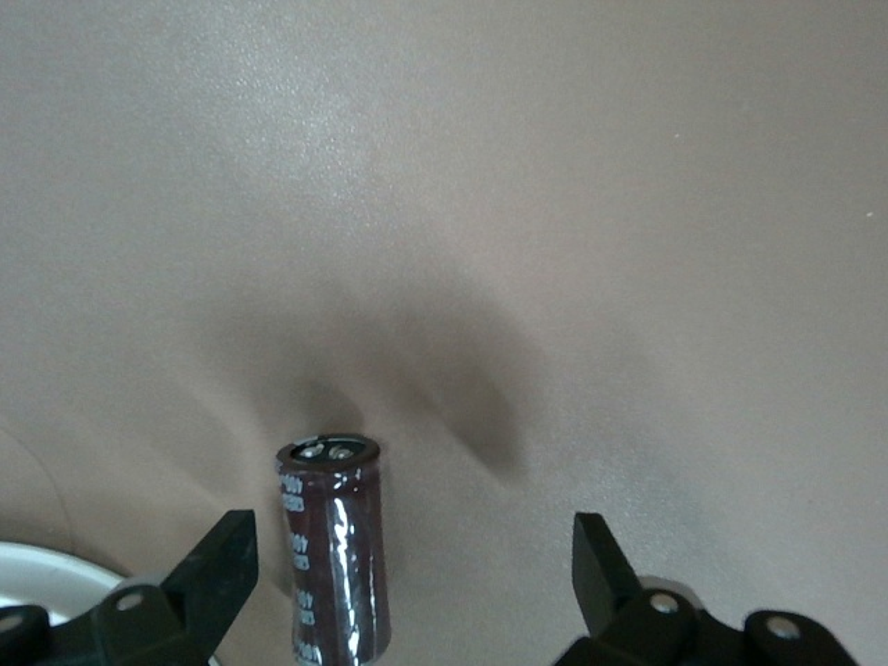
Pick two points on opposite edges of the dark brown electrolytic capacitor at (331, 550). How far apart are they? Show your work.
Actual size ≈ 2.5 cm
Opposite edges: (291, 553), (383, 547)
Size in pixels = √((383 − 291)² + (553 − 547)²) = 92 px
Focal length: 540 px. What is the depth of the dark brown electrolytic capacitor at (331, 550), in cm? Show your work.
Depth = focal length × actual size ÷ size in pixels = 540 × 2.5 ÷ 92 = 14.7 cm
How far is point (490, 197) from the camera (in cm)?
16.1
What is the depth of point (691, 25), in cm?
15.9
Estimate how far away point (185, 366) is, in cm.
16.1
